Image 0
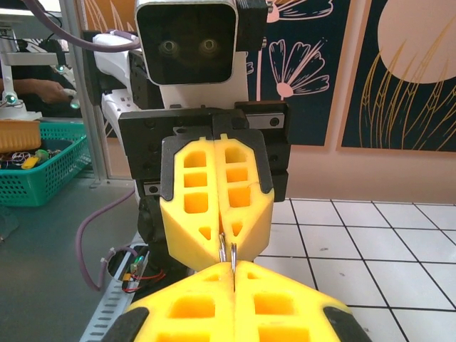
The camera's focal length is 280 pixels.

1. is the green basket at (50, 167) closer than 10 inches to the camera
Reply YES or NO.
NO
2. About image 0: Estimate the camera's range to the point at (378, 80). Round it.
Approx. 25 inches
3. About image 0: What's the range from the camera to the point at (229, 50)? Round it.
Approx. 5 inches
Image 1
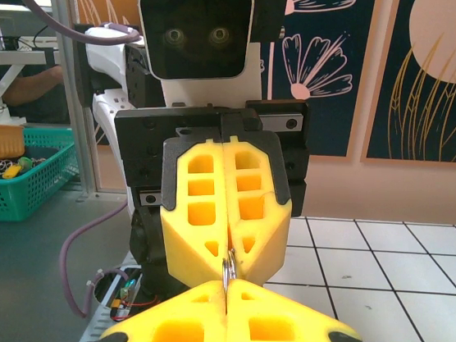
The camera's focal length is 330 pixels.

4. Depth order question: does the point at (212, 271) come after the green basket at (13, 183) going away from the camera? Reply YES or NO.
NO
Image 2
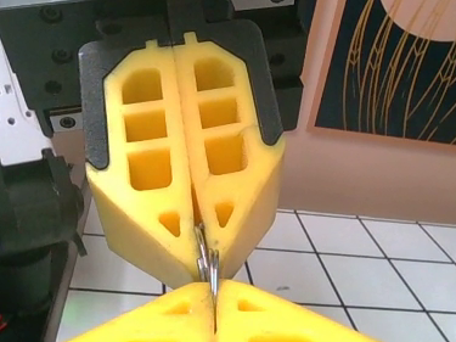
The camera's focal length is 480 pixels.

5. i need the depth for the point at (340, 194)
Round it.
Approx. 32 inches
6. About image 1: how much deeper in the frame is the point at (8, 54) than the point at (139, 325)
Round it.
Approx. 26 inches
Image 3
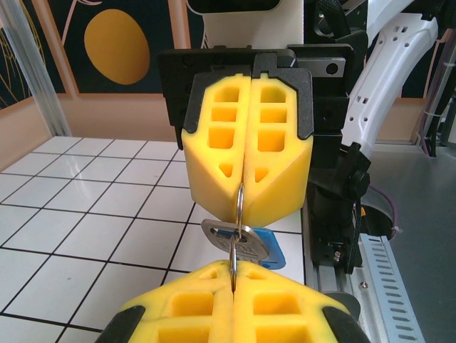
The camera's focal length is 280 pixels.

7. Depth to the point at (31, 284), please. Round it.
Approx. 16 inches
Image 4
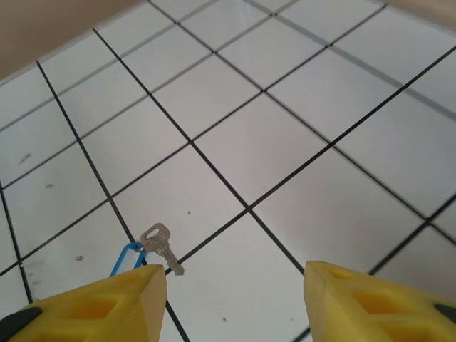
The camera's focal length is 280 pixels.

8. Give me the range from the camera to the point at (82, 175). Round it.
Approx. 12 inches
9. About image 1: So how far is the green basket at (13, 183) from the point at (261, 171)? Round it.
Approx. 24 inches
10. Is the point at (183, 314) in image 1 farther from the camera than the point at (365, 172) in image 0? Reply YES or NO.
NO
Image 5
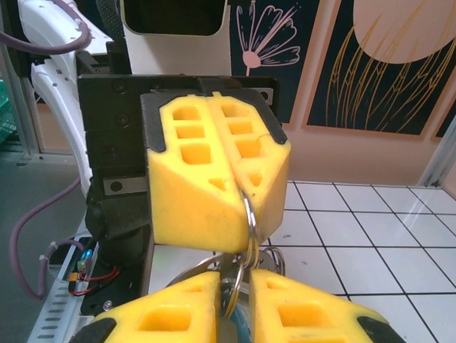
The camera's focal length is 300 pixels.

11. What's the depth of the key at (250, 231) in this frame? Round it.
Approx. 3 inches
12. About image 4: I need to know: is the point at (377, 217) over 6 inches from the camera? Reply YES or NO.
YES
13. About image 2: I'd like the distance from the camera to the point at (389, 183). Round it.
Approx. 32 inches
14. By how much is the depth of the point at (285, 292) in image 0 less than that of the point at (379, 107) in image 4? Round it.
8 inches
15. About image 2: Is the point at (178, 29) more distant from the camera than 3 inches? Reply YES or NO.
YES
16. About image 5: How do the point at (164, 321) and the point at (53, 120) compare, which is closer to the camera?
The point at (164, 321)
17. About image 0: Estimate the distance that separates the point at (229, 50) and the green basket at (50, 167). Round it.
Approx. 25 inches
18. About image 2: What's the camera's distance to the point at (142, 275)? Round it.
Approx. 21 inches
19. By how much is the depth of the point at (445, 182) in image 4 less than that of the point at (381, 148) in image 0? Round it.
19 inches
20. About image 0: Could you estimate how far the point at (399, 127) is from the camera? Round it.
Approx. 27 inches
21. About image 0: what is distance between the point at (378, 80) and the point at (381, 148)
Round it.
Approx. 7 inches
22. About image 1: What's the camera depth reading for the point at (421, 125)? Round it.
Approx. 27 inches
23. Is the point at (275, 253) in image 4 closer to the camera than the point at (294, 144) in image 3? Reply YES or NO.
NO
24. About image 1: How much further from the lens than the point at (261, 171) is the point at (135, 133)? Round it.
Approx. 1 inch
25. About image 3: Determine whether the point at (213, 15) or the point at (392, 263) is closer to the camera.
The point at (213, 15)
